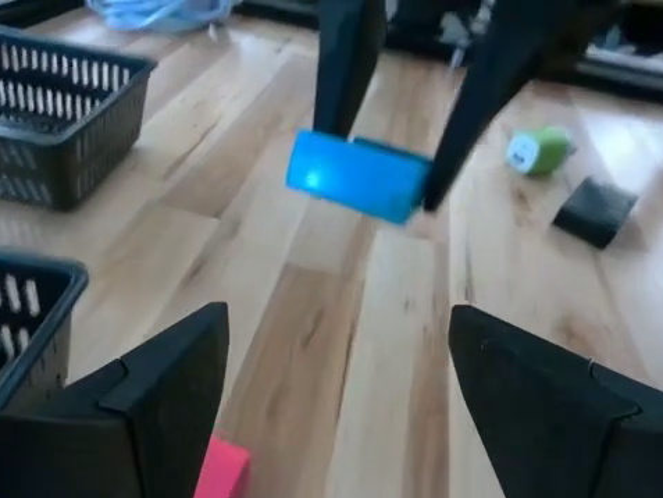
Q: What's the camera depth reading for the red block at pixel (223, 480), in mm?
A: Approx. 125 mm
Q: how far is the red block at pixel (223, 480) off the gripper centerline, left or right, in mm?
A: Left: 32 mm
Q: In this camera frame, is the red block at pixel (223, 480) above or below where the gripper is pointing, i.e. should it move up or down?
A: Down
